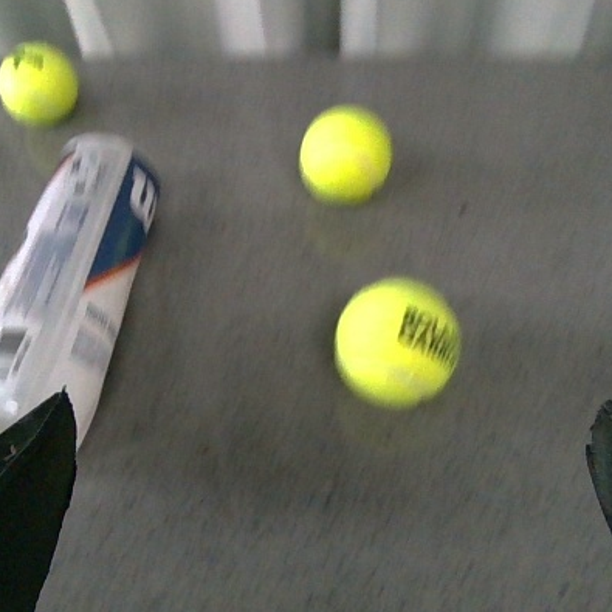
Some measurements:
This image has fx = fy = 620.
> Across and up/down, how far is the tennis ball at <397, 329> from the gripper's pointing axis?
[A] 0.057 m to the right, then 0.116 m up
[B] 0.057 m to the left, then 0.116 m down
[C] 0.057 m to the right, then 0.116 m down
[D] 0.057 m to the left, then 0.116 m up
[C]
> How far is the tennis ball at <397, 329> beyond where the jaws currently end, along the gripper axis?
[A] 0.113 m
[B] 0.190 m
[B]
